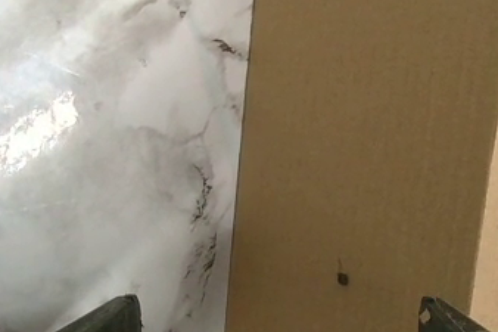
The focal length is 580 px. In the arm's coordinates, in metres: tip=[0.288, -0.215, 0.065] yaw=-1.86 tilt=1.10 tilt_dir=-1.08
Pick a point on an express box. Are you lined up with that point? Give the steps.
Express box: at (401, 171)
Spot straight below the gripper: (146, 279)
Offset right in the picture ≈ 0.039 m
Offset up in the picture ≈ 0.034 m
Picture right, in the arm's axes = (cos(yaw), sin(yaw)) = (cos(-1.86), sin(-1.86)) = (-0.285, -0.958)
Picture up, in the arm's axes = (-sin(yaw), cos(yaw)) = (0.958, -0.285)
Move = offset right × picture right + offset up × picture up = 0.039 × (-0.285, -0.958) + 0.034 × (0.958, -0.285) = (0.021, -0.047) m
Goal = tip + move = (0.288, -0.215) + (0.021, -0.047) = (0.309, -0.262) m
Length of the move = √(0.021² + (-0.047)²) = 0.051 m
Lined up (within 0.02 m)? 0.051 ≥ 0.02, so no
